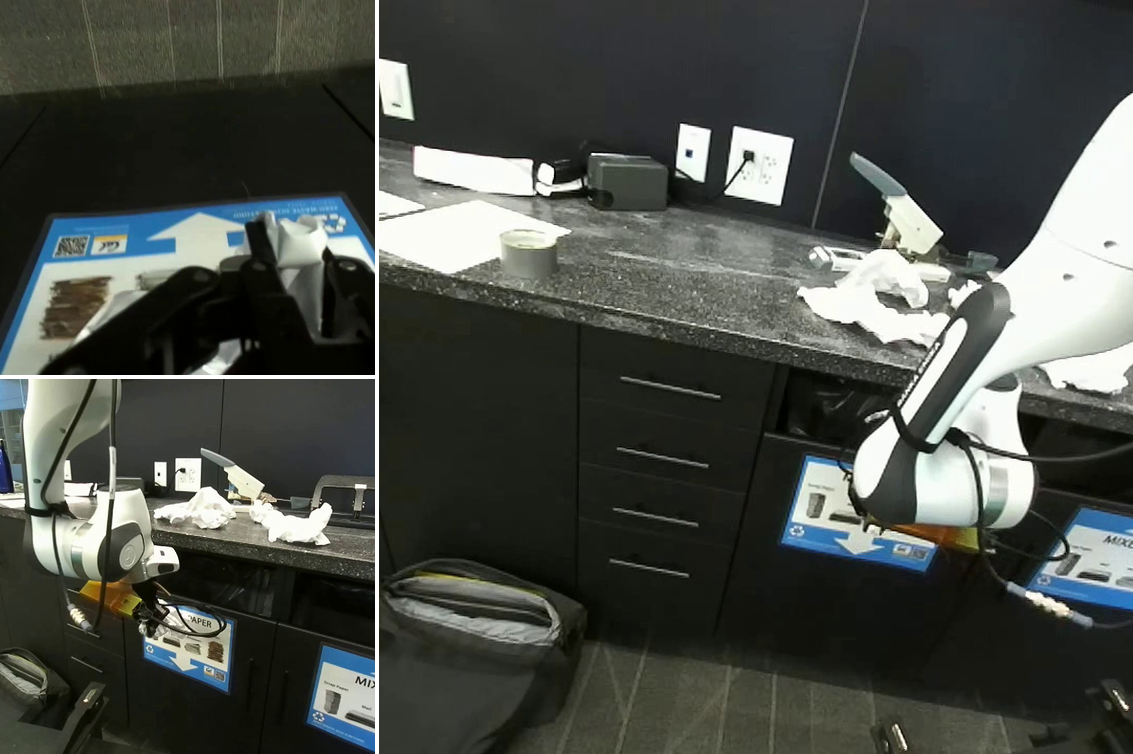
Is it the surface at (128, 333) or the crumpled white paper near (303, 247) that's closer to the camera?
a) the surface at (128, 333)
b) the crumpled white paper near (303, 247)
a) the surface at (128, 333)
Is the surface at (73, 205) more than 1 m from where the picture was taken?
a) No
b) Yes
a) No
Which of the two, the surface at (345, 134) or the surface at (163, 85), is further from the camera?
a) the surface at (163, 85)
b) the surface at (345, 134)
a) the surface at (163, 85)
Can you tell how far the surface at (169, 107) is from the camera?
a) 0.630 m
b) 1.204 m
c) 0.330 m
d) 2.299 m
a) 0.630 m
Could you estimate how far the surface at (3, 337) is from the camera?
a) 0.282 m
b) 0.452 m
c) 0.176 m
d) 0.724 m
a) 0.282 m
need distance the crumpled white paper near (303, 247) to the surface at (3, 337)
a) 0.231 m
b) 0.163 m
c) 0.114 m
a) 0.231 m
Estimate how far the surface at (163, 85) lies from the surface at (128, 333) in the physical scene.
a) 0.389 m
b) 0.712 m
b) 0.712 m
